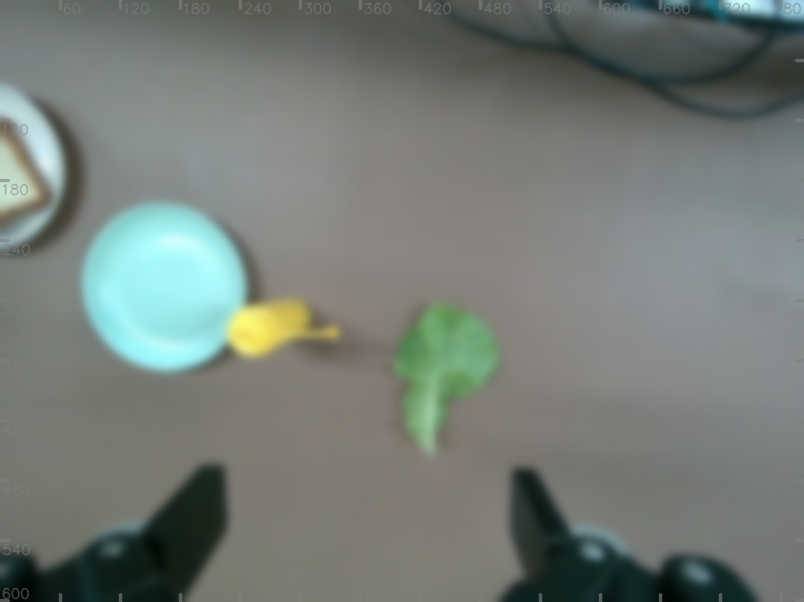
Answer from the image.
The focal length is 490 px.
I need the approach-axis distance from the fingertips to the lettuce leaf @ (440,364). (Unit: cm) Looks like 40.8 cm.
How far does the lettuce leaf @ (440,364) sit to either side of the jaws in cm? From here, 5.6 cm to the right.
